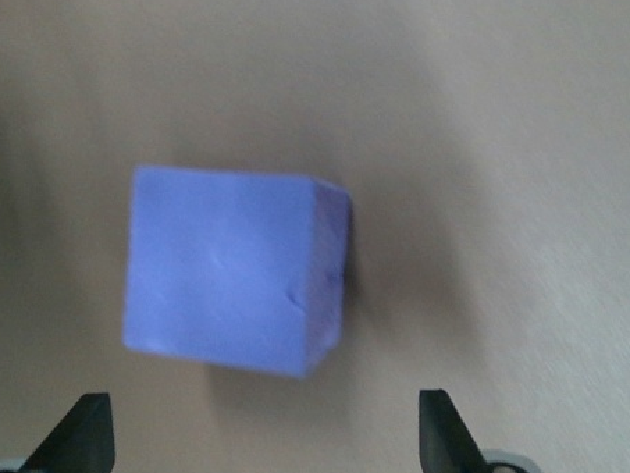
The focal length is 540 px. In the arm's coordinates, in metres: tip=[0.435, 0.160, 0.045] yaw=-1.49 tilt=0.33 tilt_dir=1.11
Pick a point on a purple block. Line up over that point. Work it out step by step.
Purple block: pixel (235, 252)
Where the gripper would land: (309, 364)
Gap right in the image ≈ -0.006 m
Gap up in the image ≈ 0.047 m
Image right, in the arm's axes = (cos(yaw), sin(yaw)) = (cos(-1.49), sin(-1.49)) = (0.081, -0.997)
Image up, in the arm's axes = (-sin(yaw), cos(yaw)) = (0.997, 0.081)
Move = gap right · image right + gap up · image up = -0.006 · (0.081, -0.997) + 0.047 · (0.997, 0.081) = (0.046, 0.010) m
Target = tip + move = (0.435, 0.160) + (0.046, 0.010) = (0.481, 0.170) m
Distance to move = √(0.046² + 0.010²) = 0.047 m
Already lined up (within 0.02 m)? 0.047 ≥ 0.02, so no
